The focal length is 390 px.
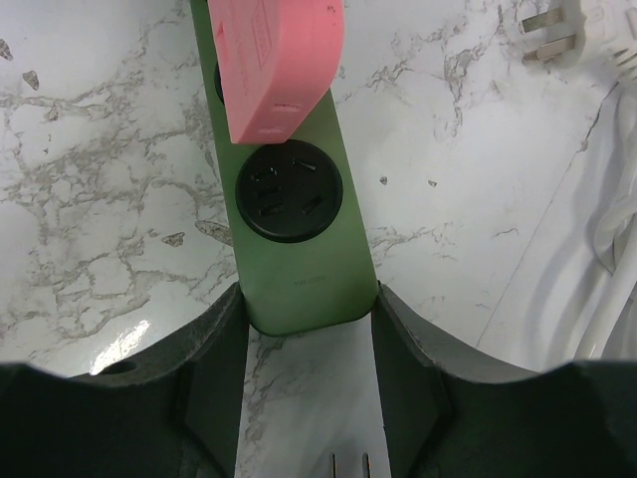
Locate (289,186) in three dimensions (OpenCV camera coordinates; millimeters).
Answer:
(-9, -18, 131)

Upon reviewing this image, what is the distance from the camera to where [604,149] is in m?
0.191

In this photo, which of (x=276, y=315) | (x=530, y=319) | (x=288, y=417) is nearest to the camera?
(x=276, y=315)

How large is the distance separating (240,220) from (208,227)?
32 mm

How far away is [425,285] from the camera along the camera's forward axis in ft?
0.546

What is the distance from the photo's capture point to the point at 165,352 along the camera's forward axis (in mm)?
85

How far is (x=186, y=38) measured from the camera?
0.575 ft

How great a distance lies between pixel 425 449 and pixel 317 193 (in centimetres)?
8.3

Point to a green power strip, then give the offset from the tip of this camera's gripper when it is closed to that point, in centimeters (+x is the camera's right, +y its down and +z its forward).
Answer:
[294,259], offset (-0.6, -1.4, -1.8)

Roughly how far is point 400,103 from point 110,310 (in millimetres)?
153

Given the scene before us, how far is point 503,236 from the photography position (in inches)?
6.91

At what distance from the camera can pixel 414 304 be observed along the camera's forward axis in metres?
0.164

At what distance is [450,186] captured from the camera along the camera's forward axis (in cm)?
17.7

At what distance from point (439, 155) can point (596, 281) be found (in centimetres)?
9.2

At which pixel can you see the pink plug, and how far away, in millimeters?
(274,60), 88 millimeters

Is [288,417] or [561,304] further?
[561,304]

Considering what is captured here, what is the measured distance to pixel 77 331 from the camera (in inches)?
5.75

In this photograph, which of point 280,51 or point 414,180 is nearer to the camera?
point 280,51

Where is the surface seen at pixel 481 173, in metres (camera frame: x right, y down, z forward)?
(0.076, -0.031, 0.180)
